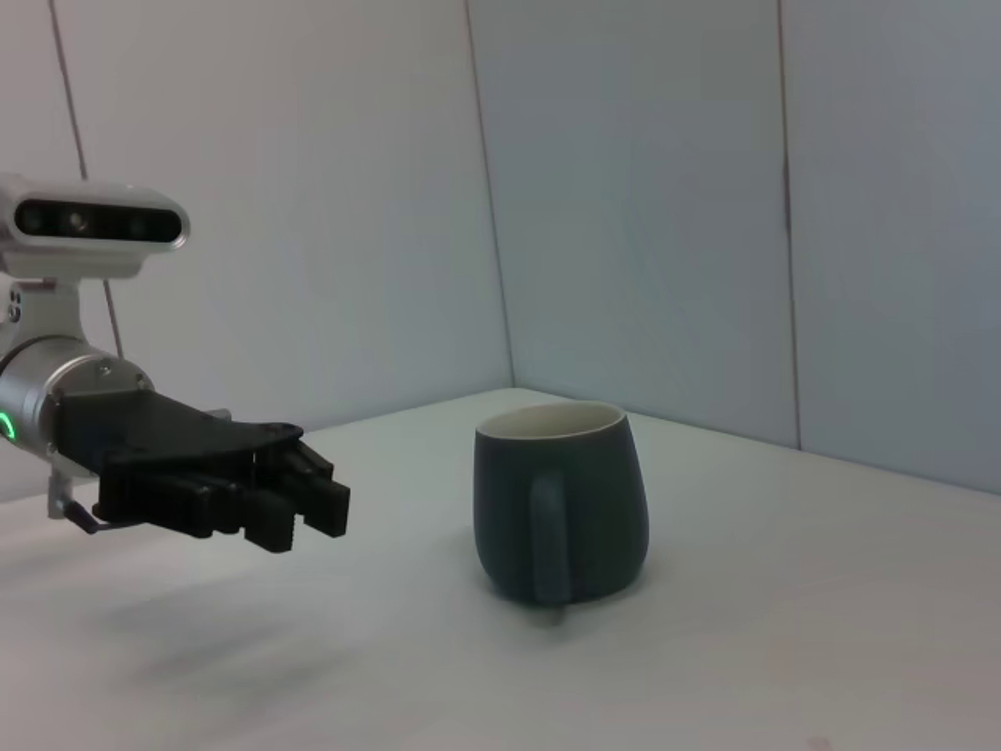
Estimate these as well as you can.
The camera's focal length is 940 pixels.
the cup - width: 9.1 centimeters.
